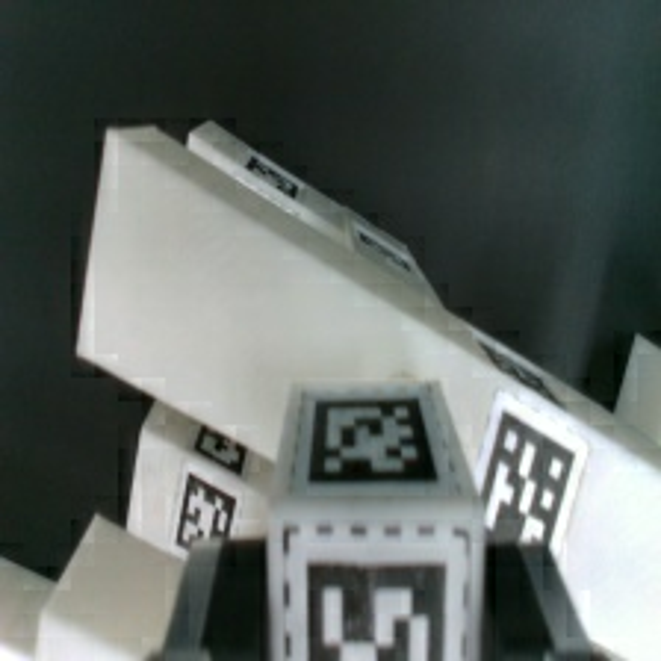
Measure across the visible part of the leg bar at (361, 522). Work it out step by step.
Physical size ≈ 3.1 cm
Edge pixels: (270, 522), (482, 522)
Apparent size = 482 - 270 = 212 px
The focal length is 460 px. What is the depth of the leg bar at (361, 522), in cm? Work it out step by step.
Distance from the camera = focal length × physical size / apparent size = 460 × 3.1 / 212 = 6.7 cm
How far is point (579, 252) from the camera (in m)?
0.211
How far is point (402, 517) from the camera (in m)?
0.067
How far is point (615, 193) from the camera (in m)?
0.208
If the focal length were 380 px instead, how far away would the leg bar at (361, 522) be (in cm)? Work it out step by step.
Distance from the camera = focal length × physical size / apparent size = 380 × 3.1 / 212 = 5.6 cm
